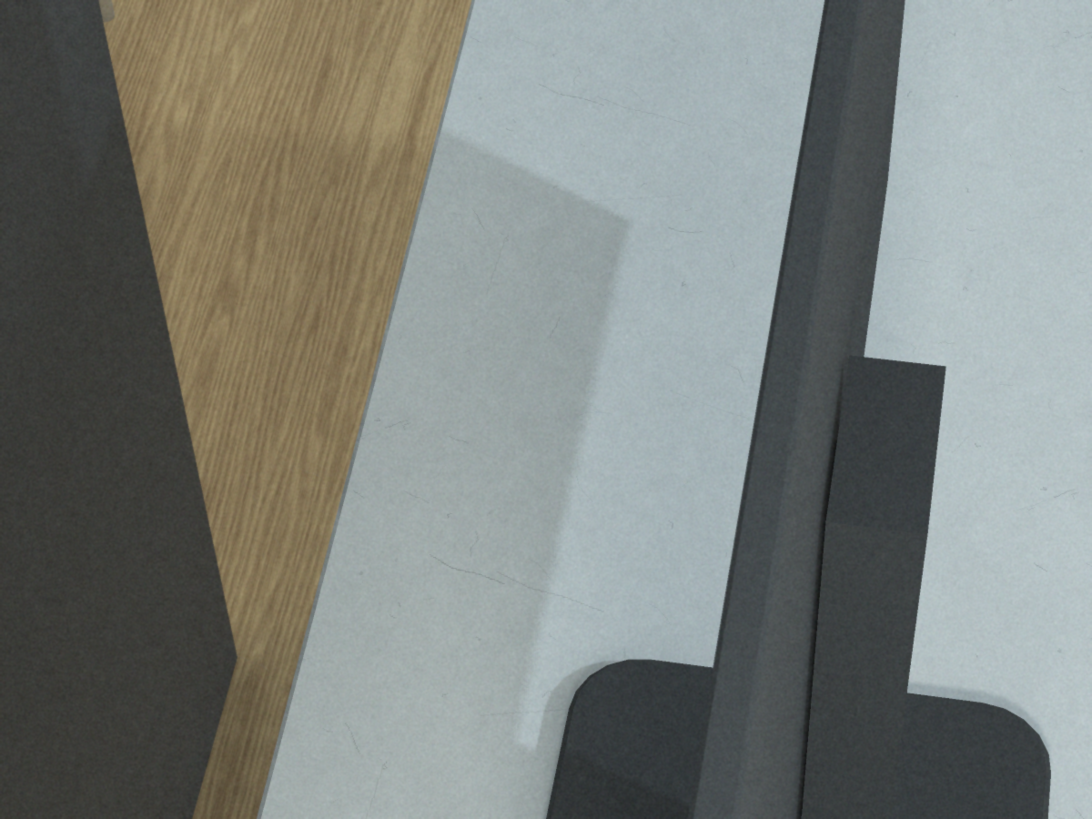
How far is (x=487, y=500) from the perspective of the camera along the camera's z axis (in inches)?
40.01

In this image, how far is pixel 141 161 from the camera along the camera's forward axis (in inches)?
84.52

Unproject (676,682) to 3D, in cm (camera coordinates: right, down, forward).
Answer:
(4.7, 9.8, 94.8)

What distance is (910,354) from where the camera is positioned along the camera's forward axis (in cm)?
105.7

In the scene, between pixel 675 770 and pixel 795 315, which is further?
pixel 675 770

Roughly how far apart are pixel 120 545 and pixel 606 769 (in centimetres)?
64.9

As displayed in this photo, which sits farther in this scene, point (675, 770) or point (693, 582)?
point (693, 582)

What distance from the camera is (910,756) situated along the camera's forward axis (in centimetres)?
92.5

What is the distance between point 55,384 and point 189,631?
1.189ft

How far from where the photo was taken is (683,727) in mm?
936

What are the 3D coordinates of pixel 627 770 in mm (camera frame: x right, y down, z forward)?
(28, 126, 925)

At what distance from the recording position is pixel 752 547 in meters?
0.452

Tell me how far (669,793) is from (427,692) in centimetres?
10.0

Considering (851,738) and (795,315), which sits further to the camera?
(851,738)

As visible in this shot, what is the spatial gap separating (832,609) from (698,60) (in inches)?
20.89

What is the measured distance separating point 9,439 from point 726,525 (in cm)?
44.7

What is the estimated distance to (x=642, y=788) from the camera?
0.920m

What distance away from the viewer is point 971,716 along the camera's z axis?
935 millimetres

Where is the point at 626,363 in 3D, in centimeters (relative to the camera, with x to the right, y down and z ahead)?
(3.2, -1.8, 105.8)

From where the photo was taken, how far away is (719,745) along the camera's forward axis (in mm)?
427

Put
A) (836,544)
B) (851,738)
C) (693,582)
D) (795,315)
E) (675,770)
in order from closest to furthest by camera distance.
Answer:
(795,315) → (836,544) → (851,738) → (675,770) → (693,582)

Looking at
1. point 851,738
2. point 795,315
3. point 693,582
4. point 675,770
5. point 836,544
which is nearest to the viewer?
point 795,315

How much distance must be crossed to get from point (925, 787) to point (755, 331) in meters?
0.226
